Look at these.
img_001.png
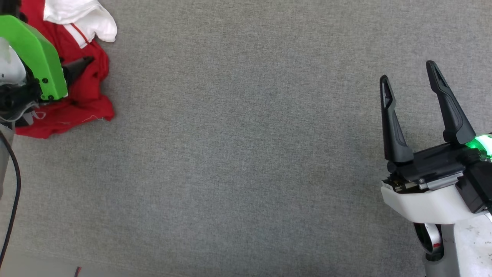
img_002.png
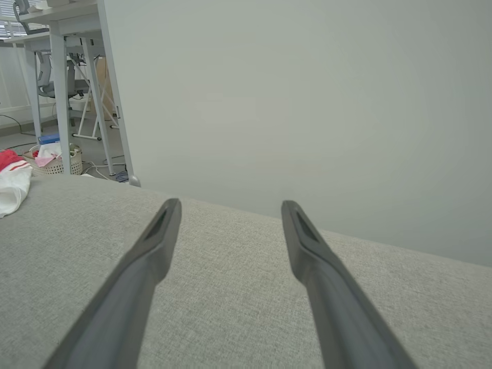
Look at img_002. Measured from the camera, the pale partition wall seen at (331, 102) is 47 cm away.
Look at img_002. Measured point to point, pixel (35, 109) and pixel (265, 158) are 172 cm apart.
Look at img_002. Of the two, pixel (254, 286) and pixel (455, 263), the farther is pixel (455, 263).
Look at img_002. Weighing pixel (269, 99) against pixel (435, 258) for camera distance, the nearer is pixel (435, 258).
